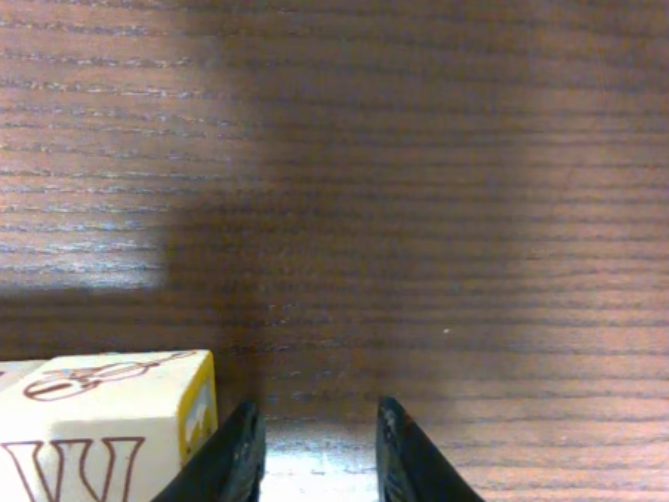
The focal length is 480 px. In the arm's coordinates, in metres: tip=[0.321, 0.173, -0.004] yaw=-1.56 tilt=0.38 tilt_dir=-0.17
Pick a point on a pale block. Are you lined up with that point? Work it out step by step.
Pale block: pixel (86, 436)
Where the gripper would land: (304, 426)
Offset right in the picture ≈ -0.034 m
Offset up in the picture ≈ 0.010 m (as if seen from straight overhead; perspective puts the point's pixel below the landing spot)
Picture right, in the arm's axes = (cos(yaw), sin(yaw)) = (cos(-1.56), sin(-1.56)) = (0.011, -1.000)
Picture up, in the arm's axes = (-sin(yaw), cos(yaw)) = (1.000, 0.011)
Move = offset right · picture right + offset up · picture up = -0.034 · (0.011, -1.000) + 0.010 · (1.000, 0.011) = (0.010, 0.034) m
Goal = tip + move = (0.321, 0.173) + (0.010, 0.034) = (0.331, 0.207) m
Distance to move = √(0.010² + 0.034²) = 0.035 m
Lined up (within 0.02 m)? 0.035 ≥ 0.02, so no
